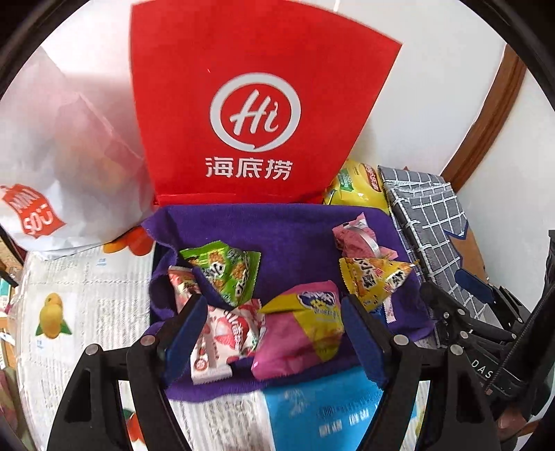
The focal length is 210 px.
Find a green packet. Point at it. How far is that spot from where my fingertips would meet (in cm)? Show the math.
Where the fingertips would meet: at (273, 296), depth ≈ 13.1 cm
Green packet: at (230, 268), depth ≈ 19.9 cm
Forward = object depth - fingertip depth = 19.9 - 13.1 = 6.8 cm
Right of the fingertips ≈ -4.1 cm
Down from the fingertips ≈ -0.8 cm
Total distance = √(forward² + right² + down²) = √(6.8² + (-4.1)² + (-0.8)²) = 8.0 cm
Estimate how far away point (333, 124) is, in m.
0.186
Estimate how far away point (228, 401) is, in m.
0.166
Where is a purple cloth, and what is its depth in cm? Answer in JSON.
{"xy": [293, 237], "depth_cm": 28.6}
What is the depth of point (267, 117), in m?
0.175
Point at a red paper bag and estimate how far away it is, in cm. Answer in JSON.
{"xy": [255, 98], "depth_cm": 15.6}
